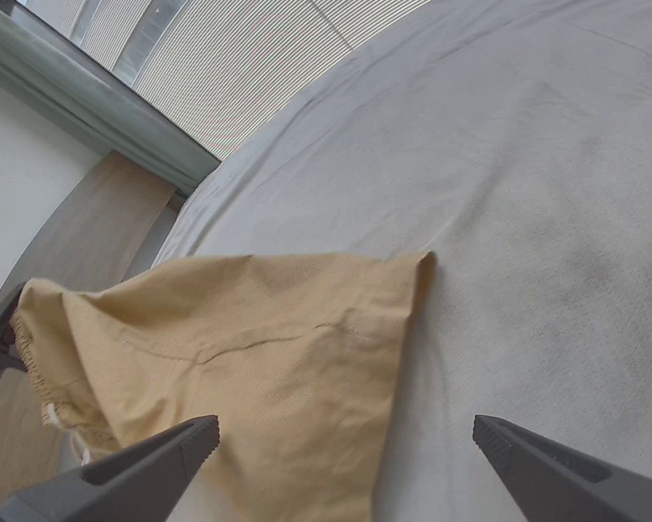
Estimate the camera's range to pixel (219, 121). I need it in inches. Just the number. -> 45.9
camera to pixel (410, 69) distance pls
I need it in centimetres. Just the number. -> 36.0
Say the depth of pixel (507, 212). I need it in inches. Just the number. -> 5.5
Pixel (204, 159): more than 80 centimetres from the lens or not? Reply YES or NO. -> YES
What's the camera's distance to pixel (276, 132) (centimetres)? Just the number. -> 71.1
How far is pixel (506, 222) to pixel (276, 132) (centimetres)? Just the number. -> 70.3
